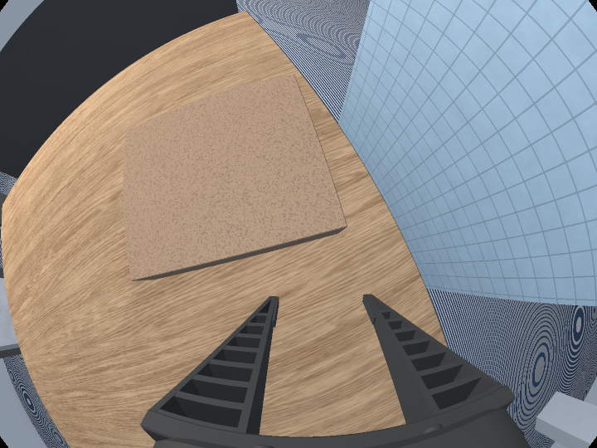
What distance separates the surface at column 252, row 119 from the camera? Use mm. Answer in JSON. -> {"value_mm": 217}
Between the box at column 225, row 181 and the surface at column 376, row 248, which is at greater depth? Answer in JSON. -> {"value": "surface at column 376, row 248"}
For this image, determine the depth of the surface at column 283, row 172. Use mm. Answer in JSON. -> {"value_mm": 206}
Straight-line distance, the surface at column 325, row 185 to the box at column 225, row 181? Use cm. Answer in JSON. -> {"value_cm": 9.3}
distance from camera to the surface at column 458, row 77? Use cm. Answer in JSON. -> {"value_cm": 33.2}
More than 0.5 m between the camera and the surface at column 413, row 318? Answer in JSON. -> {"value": false}
